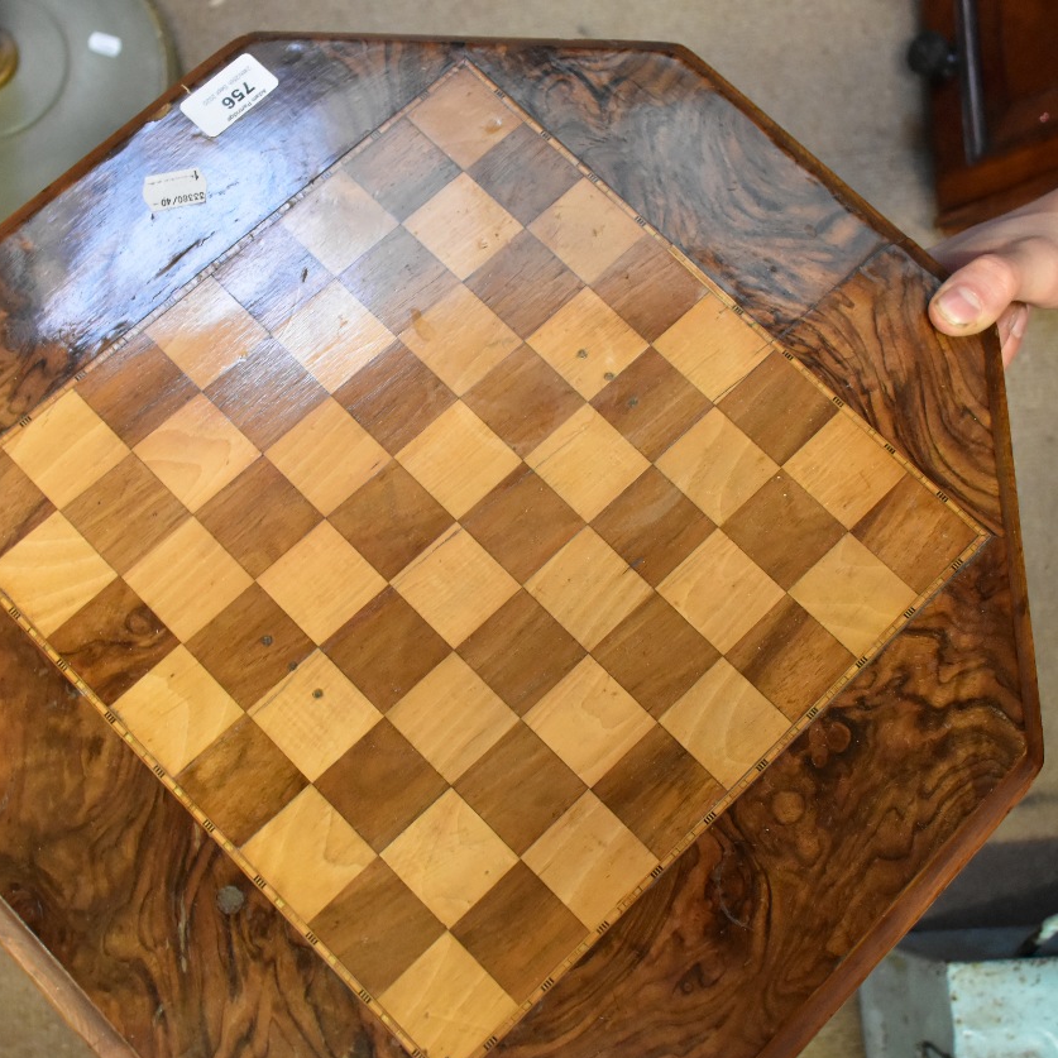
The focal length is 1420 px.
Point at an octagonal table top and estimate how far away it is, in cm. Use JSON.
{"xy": [443, 593], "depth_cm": 52.9}
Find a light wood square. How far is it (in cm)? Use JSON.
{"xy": [448, 1003], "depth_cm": 50.0}
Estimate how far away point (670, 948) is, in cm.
50.9
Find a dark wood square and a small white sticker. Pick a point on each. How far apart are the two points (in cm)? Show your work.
Dark wood square: at (381, 785), depth: about 51.4 cm
Small white sticker: at (229, 95), depth: about 56.1 cm
Gap across the image: about 27.4 cm
Depth gap = 56.1 - 51.4 = 4.7 cm
Straight-line distance = sqrt(gap across the image^2 + depth gap^2) = sqrt(27.4^2 + 4.7^2) = 27.8 cm
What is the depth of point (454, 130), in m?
0.56
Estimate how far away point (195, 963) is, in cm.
50.2
